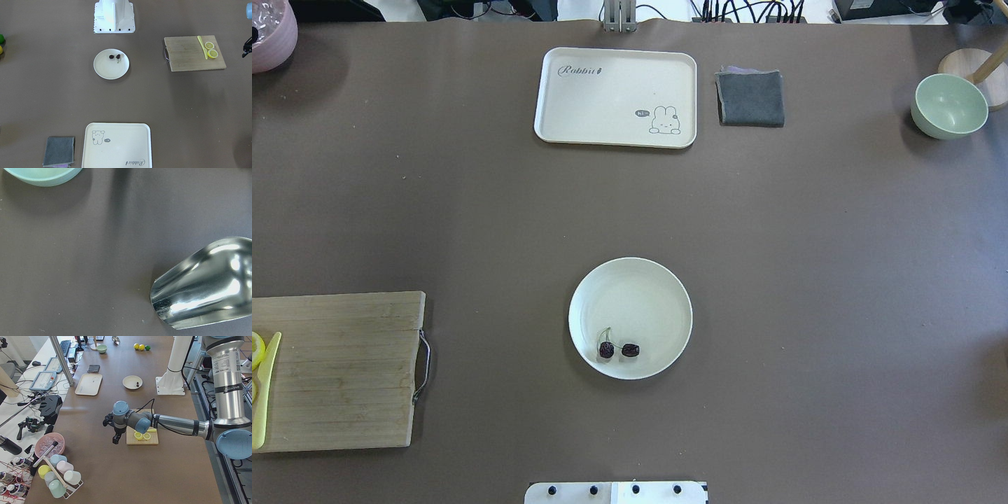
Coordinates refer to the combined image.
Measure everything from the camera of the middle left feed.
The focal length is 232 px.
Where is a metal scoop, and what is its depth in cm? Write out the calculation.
Pixel: (208, 285)
Edge pixels: (202, 248), (216, 323)
Size in the image = √((216 − 202)² + (323 − 248)²) = 76 px
Real size ≈ 9.4 cm
Depth = focal length × real size ÷ size in the image = 232 × 9.4 ÷ 76 = 28.7 cm
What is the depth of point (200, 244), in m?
0.32
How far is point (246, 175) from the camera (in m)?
0.33
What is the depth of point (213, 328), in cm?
30.9
